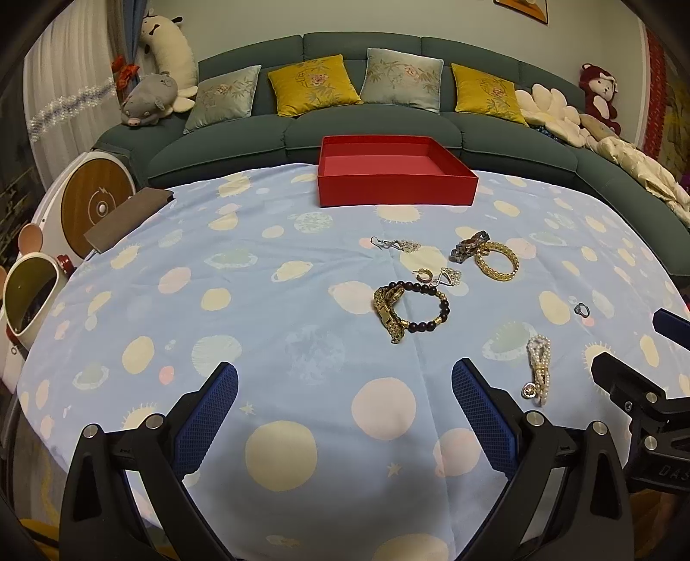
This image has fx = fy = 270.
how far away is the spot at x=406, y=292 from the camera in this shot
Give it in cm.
25.9
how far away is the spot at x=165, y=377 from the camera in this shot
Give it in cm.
19.4
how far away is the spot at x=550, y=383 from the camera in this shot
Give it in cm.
17.4
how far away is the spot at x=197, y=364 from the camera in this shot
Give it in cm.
20.5
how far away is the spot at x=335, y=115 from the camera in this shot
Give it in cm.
96.7
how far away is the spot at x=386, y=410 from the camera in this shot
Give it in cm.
17.9
